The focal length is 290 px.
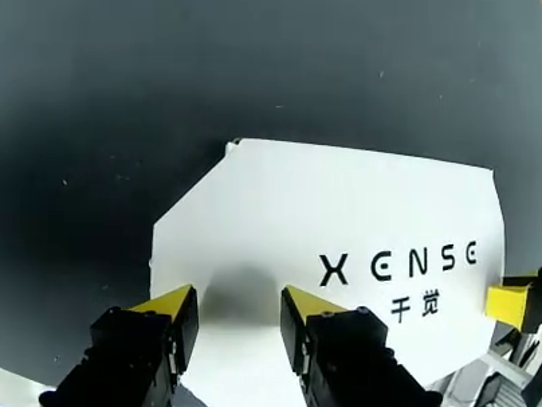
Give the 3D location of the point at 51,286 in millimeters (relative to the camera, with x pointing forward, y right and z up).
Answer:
(152, -154, -64)

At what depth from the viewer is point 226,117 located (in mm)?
166

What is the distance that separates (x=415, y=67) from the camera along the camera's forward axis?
0.190m

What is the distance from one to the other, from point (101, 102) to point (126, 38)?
48 mm

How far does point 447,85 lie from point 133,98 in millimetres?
249

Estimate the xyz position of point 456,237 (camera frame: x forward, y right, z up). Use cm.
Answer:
(14.4, 11.2, -2.2)

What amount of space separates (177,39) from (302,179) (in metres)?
0.125

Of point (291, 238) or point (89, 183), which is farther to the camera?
point (89, 183)

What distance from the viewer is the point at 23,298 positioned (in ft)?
0.482

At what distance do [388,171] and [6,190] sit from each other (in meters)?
0.251

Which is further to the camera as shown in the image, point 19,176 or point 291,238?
point 19,176

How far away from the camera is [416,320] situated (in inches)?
5.15

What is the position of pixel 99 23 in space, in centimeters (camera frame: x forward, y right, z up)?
(14.2, -11.7, 12.6)

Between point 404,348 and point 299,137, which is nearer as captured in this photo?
point 404,348

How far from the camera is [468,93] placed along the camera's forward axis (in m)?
0.204

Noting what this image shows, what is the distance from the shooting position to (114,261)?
0.527 feet

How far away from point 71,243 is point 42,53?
0.143m

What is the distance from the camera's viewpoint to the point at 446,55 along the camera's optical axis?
196mm

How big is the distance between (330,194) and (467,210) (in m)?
0.103

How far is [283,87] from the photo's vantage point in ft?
0.562

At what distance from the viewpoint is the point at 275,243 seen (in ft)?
0.375
